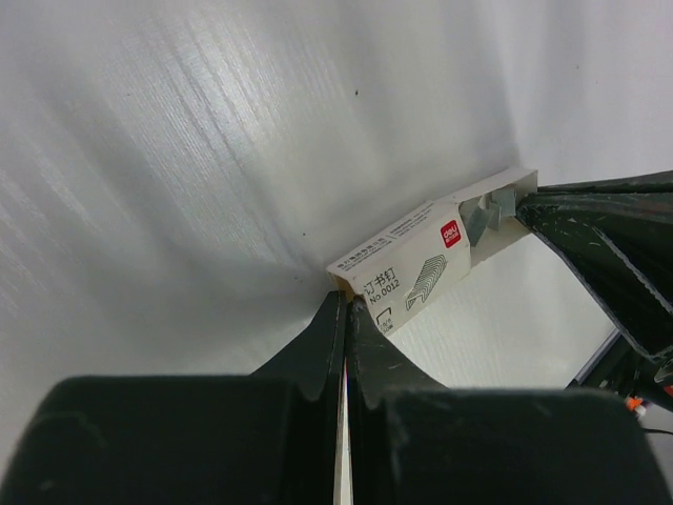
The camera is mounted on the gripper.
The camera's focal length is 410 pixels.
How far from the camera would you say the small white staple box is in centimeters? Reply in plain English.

In this image, the depth of the small white staple box is roughly 14.2cm.

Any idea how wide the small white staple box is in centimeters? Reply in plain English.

Side to side, the width of the small white staple box is about 3.2cm.

